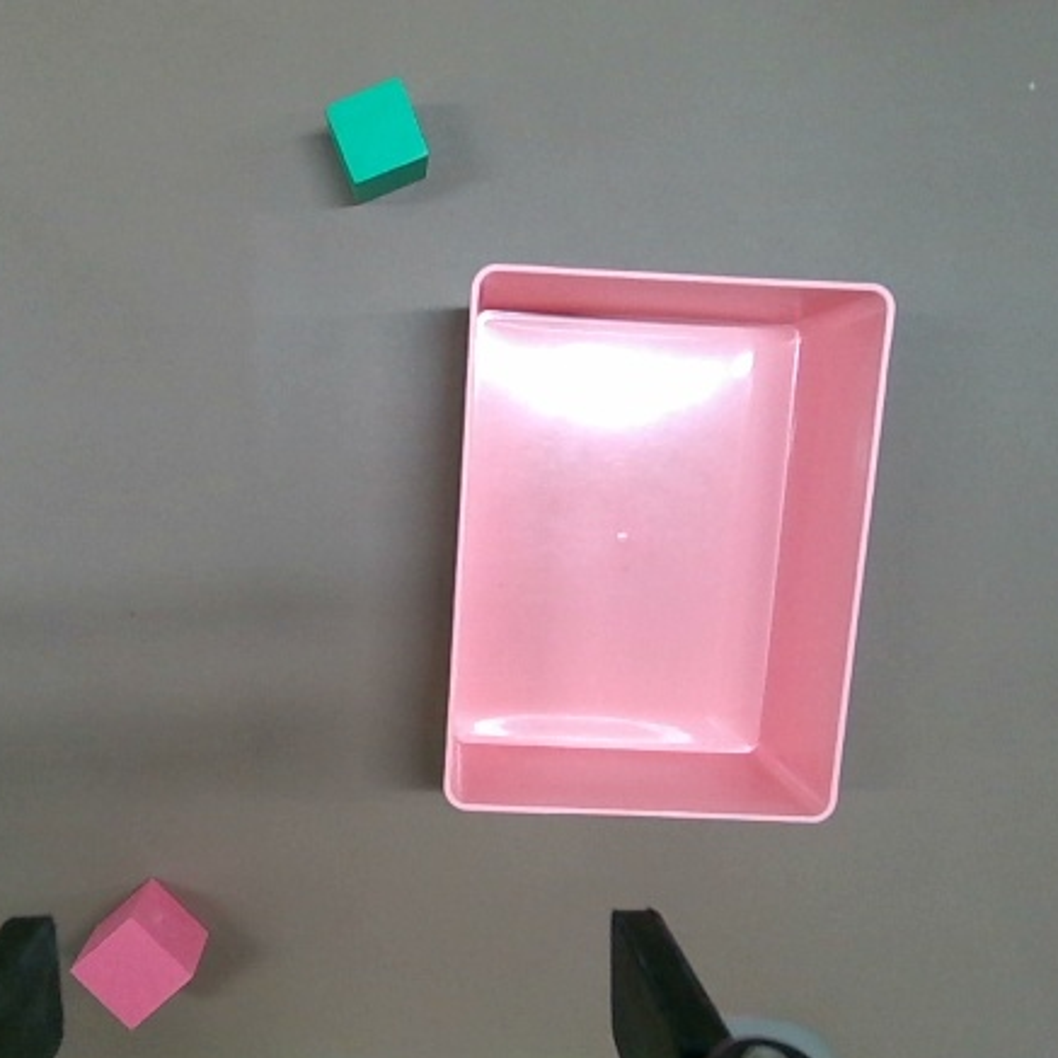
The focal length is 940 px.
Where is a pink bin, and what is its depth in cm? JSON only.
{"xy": [669, 446], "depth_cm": 63.4}
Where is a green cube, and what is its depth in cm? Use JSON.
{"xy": [374, 122], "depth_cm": 55.7}
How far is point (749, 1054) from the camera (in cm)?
10.5
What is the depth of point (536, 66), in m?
0.598
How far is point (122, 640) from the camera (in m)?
0.656
